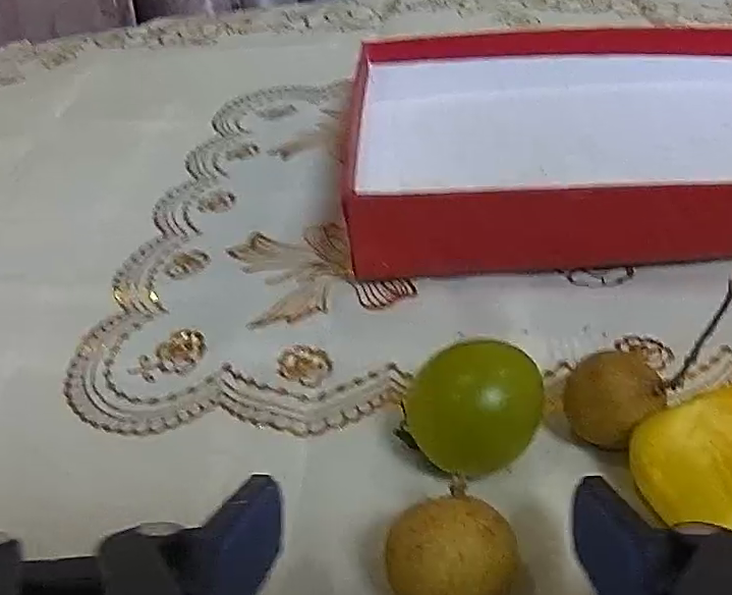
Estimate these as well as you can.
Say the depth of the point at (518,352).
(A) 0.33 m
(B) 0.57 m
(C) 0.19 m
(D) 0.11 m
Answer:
C
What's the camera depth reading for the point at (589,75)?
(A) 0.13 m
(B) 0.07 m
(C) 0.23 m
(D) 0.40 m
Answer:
D
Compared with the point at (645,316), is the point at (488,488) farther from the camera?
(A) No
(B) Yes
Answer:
A
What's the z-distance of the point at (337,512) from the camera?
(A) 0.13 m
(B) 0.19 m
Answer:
B
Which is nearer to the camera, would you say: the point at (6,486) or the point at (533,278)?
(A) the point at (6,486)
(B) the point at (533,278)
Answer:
A
